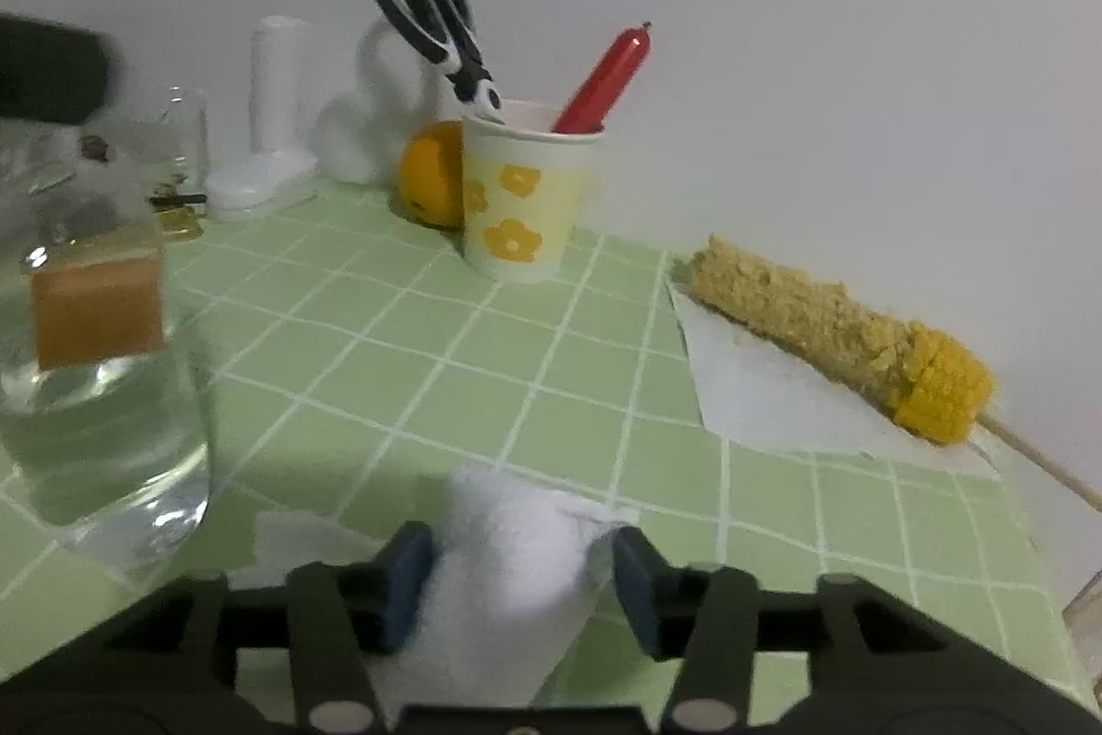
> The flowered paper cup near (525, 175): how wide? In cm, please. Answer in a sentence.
The flowered paper cup near (525, 175) measures 5.7 centimeters across.
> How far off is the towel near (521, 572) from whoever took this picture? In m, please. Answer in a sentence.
The towel near (521, 572) sits 0.122 meters from the camera.
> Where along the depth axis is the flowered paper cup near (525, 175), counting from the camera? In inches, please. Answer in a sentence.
The z-distance from the camera to the flowered paper cup near (525, 175) is 10.5 inches.
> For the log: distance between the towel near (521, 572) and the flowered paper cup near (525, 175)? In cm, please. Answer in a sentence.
Between the towel near (521, 572) and the flowered paper cup near (525, 175), the distance is 19.7 centimeters.
